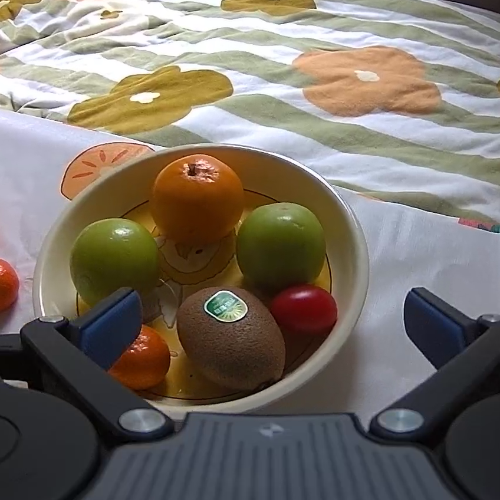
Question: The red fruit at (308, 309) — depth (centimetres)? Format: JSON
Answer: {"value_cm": 22.1}

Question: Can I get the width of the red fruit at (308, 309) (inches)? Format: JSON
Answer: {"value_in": 1.4}

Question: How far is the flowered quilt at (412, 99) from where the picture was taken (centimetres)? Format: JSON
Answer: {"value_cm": 75.0}

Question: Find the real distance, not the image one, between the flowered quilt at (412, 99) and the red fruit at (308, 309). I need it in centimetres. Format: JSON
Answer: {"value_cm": 62.1}

